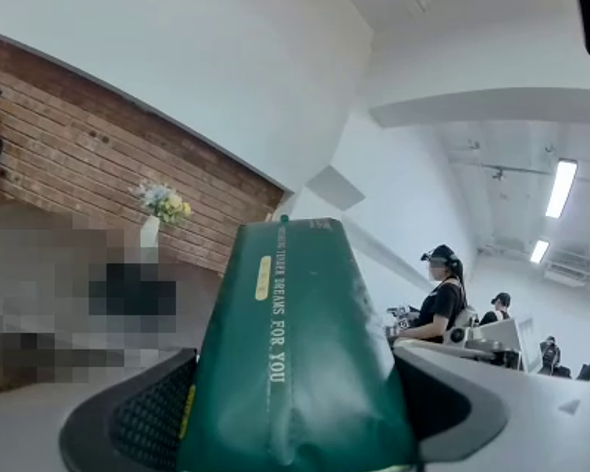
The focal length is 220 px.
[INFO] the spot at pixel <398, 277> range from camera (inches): 102
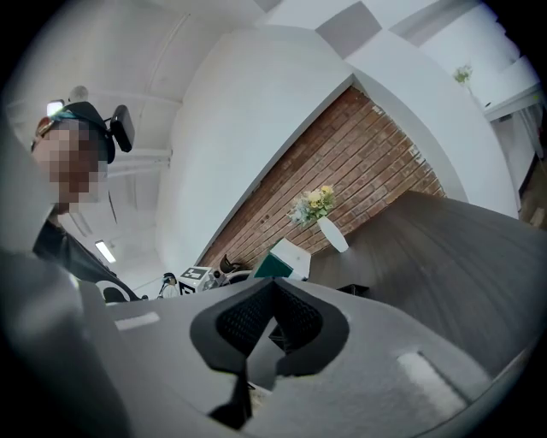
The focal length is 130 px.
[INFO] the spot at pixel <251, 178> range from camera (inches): 33
